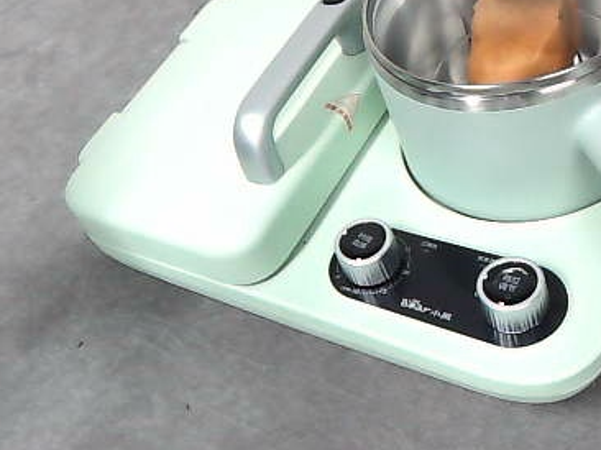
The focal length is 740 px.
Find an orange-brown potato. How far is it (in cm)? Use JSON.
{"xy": [526, 23], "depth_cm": 35.9}
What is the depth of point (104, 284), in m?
0.547
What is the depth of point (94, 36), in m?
0.742
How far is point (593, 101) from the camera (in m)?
0.335
